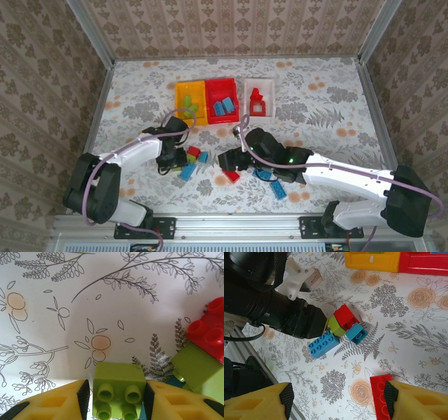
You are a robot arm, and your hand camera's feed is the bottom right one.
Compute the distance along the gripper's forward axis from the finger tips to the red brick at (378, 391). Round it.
8 cm

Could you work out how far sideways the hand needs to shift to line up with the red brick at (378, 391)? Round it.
6 cm to the right

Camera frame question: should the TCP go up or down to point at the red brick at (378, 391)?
down

